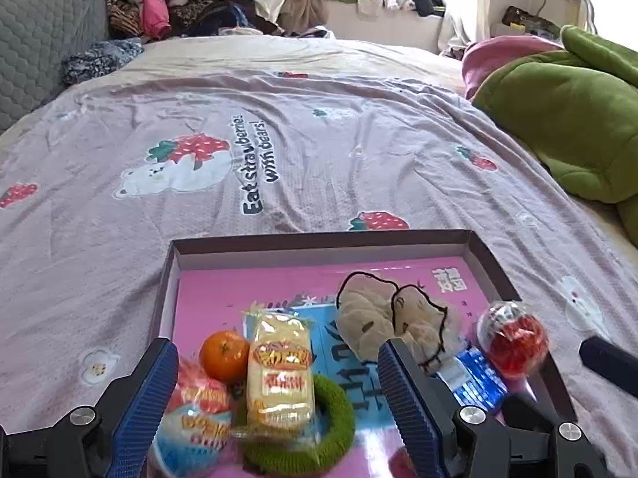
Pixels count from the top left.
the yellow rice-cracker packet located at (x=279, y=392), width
That'd be about 3.8 cm.
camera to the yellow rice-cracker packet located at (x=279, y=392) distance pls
The camera is 19.0 cm from the yellow rice-cracker packet located at (x=279, y=392).
